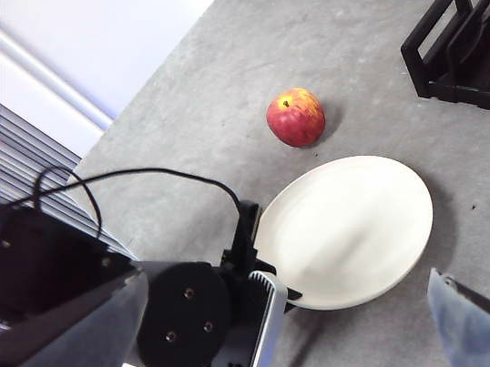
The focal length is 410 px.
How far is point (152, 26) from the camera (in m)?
1.47
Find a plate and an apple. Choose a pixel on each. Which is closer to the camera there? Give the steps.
Plate: pixel (343, 233), depth ≈ 44.8 cm
Apple: pixel (295, 117), depth ≈ 51.7 cm
Depths: 44.8 < 51.7
Answer: plate
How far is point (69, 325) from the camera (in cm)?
8.5
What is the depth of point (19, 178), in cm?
135.1
